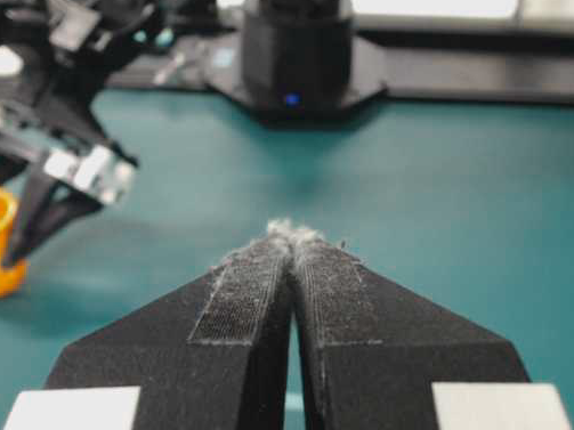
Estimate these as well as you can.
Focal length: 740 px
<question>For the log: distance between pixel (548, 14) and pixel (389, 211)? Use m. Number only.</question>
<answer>0.833</answer>
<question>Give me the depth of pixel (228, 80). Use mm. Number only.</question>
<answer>889</answer>
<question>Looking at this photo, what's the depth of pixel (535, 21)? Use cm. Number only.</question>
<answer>134.4</answer>
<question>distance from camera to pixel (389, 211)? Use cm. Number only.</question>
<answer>71.9</answer>
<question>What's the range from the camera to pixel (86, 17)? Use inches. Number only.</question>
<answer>22.7</answer>
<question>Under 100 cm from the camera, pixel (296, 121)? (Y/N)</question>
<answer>Y</answer>
